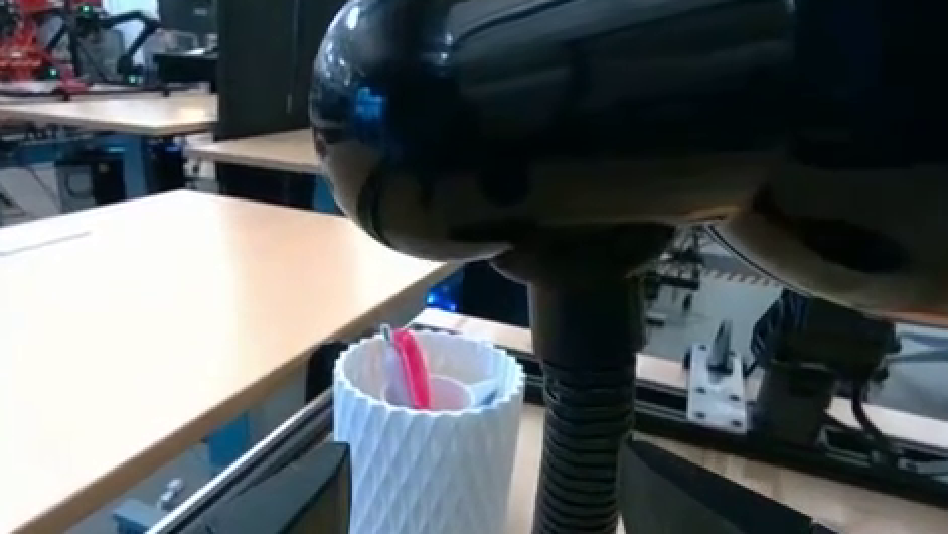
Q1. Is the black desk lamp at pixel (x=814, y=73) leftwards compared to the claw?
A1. no

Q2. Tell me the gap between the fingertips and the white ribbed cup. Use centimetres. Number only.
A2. 24.9

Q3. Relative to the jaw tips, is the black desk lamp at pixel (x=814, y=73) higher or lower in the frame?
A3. higher

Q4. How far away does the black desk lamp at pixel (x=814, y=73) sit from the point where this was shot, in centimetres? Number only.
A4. 8.2

